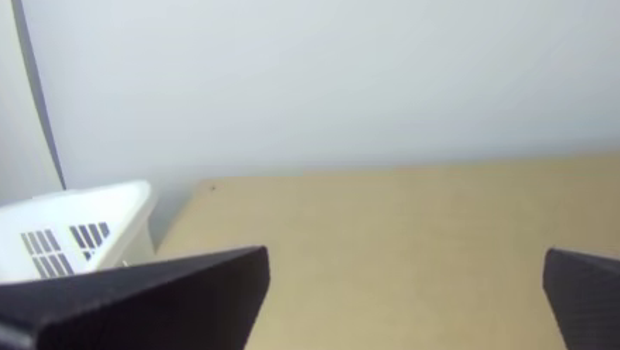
farther target (point [460, 171], point [221, 21])	point [221, 21]
Euclidean distance point [6, 191] to point [282, 316]	82.9 cm
farther target (point [76, 216], point [282, 316])	point [76, 216]
further back: point [296, 250] or point [6, 191]	point [6, 191]
